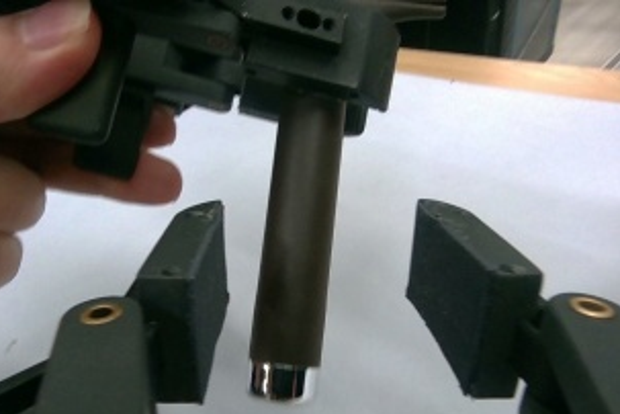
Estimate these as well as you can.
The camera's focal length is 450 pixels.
Q1. Need depth of the chrome end cap near (283, 382) from the camera. Measure in centimetres. No need to be exact. Digits only.
A1. 11

